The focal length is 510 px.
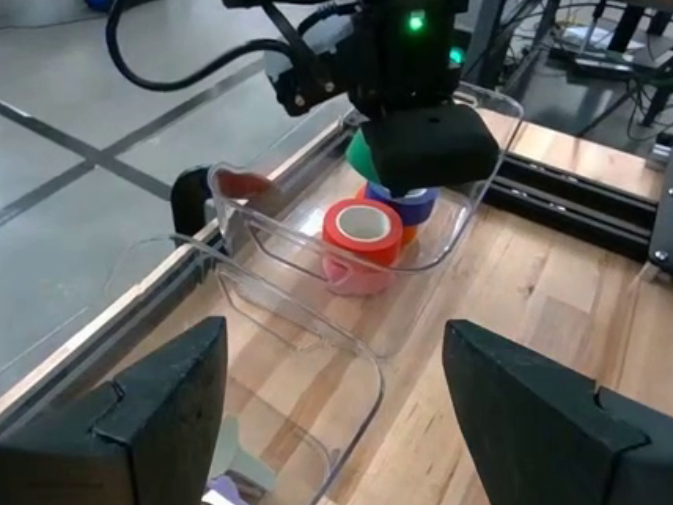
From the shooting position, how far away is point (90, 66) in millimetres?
2427

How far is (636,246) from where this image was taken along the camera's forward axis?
0.476 metres

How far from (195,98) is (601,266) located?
2.138 meters

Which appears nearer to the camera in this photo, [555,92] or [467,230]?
[467,230]

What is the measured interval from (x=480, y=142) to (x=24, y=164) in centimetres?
202.9

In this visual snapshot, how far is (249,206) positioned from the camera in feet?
1.498

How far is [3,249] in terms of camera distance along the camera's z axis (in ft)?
5.006

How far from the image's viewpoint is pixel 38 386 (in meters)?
0.312

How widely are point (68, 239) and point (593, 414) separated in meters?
1.772

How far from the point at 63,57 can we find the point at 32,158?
89.2 centimetres

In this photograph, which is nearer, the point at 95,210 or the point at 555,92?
the point at 95,210

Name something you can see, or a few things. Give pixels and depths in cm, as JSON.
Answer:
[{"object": "purple roll", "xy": [417, 206], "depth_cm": 43.2}, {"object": "pink roll", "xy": [348, 274], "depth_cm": 40.9}]

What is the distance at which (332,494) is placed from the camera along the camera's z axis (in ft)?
1.006

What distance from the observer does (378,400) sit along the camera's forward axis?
35.5 cm

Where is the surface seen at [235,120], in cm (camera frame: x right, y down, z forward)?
(-44.3, -57.2, 218.5)

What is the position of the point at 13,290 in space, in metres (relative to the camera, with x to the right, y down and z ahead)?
(-0.958, 0.111, 1.421)

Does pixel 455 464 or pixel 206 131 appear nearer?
pixel 455 464

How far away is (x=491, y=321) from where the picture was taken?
16.39 inches
